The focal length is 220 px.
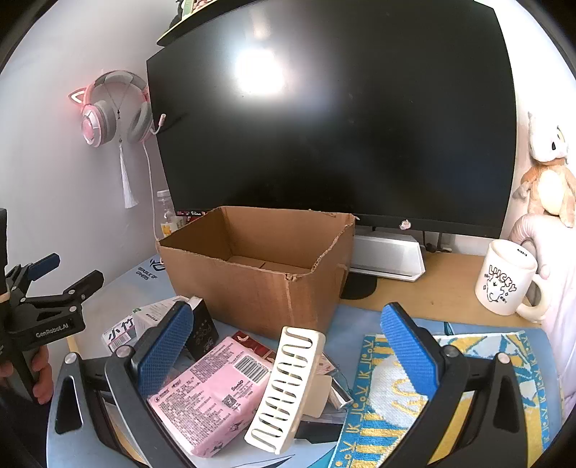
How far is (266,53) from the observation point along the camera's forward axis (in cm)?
22.3

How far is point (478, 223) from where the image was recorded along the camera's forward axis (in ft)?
0.754

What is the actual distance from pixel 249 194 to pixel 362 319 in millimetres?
251

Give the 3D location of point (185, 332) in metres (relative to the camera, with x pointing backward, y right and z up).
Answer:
(-0.090, -0.047, -0.043)

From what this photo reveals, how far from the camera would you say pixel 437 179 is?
0.232 m

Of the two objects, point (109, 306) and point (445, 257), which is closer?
point (109, 306)

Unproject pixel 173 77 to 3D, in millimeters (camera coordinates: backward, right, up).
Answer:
(-279, -202, 290)

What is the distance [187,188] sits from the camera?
1.293ft

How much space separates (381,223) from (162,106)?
0.433 meters

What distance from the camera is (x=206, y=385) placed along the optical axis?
0.144m

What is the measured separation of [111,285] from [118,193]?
0.207m

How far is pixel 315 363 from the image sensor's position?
0.142 meters

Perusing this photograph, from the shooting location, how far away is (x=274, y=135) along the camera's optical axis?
28.7cm

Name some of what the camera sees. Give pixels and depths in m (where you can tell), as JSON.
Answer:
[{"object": "black monitor", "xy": [331, 119], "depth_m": 0.248}, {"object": "open brown cardboard box", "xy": [259, 277], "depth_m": 0.186}, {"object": "pink plastic-wrapped packet", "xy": [209, 396], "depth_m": 0.135}, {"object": "white mug", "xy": [504, 281]}]

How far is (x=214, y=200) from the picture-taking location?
38.3cm

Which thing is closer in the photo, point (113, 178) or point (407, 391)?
point (407, 391)

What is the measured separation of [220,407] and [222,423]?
0.55 inches
